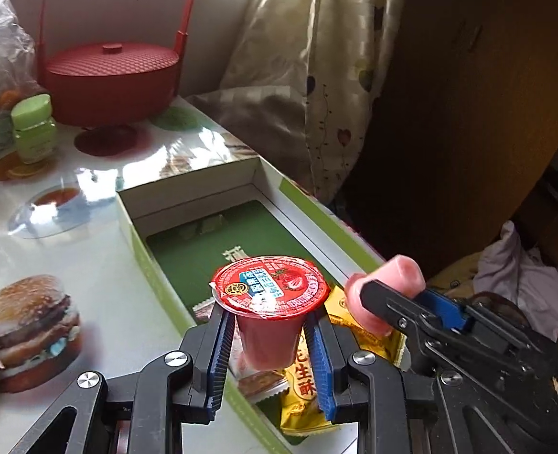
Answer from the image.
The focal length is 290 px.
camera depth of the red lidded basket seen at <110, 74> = 27.7 centimetres
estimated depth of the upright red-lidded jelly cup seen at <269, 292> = 10.6 centimetres
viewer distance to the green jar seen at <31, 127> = 21.2 centimetres
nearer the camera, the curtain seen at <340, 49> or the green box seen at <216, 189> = the green box
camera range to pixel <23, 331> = 13.1 centimetres
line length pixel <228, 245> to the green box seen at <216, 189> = 6.1 centimetres
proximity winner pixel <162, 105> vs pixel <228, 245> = pixel <228, 245>
